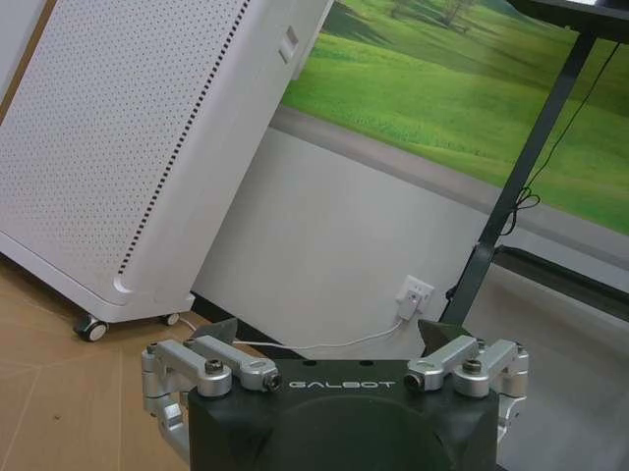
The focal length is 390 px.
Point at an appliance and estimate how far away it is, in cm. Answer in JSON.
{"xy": [144, 102], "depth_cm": 85.9}
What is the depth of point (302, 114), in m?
1.284
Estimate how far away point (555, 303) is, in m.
1.036
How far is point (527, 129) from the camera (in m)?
1.092
